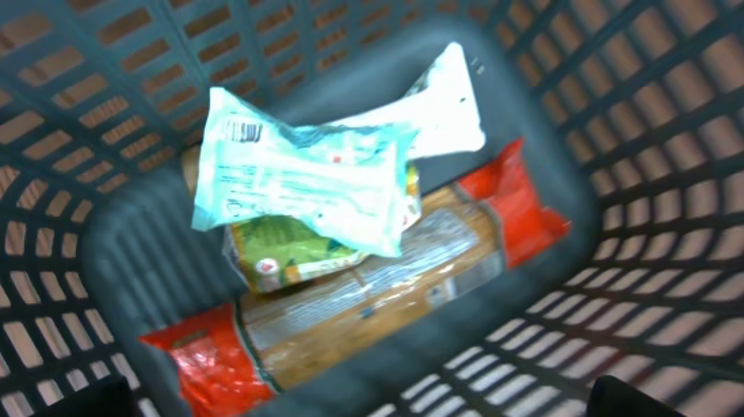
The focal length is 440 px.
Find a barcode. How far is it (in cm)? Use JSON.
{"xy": [240, 133], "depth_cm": 26.3}
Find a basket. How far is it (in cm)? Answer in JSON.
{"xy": [67, 264], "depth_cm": 29.0}
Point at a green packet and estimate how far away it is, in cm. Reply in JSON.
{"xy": [279, 255], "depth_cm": 27.8}
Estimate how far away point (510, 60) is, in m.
0.35
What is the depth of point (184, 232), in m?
0.33
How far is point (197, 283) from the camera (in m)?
0.33
